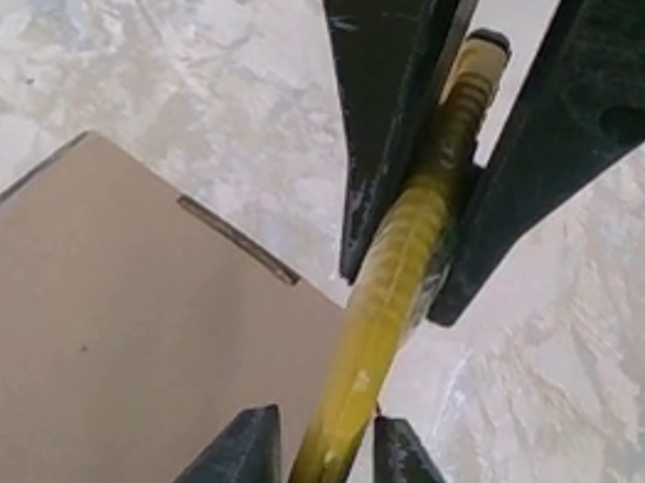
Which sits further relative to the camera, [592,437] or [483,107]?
[592,437]

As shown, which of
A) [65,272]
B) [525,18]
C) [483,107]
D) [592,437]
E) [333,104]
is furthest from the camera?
[525,18]

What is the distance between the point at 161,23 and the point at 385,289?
0.30 m

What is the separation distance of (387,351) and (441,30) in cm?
4.7

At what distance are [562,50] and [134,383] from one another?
0.668 feet

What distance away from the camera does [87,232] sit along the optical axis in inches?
12.37

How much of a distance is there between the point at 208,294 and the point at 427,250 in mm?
166

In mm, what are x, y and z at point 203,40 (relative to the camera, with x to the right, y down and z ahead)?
(-51, -87, 423)

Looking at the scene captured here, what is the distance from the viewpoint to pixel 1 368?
0.28m

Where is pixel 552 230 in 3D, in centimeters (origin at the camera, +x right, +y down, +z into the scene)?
(10.0, -0.5, 41.1)

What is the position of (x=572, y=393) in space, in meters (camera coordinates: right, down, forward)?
(0.097, 0.059, 0.366)

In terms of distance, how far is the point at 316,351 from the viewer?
31.2 centimetres

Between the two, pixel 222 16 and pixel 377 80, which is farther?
pixel 222 16

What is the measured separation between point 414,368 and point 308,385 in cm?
6.4

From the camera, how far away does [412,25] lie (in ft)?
0.43

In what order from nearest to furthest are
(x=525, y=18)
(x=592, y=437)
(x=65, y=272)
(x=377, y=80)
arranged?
(x=377, y=80) → (x=65, y=272) → (x=592, y=437) → (x=525, y=18)

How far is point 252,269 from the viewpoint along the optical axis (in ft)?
1.06

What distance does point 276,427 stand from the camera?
145 mm

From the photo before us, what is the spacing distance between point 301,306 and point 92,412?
7.7 cm

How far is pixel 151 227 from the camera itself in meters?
0.32

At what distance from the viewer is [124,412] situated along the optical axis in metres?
0.28

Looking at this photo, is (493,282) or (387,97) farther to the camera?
(493,282)

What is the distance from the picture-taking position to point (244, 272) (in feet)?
1.06
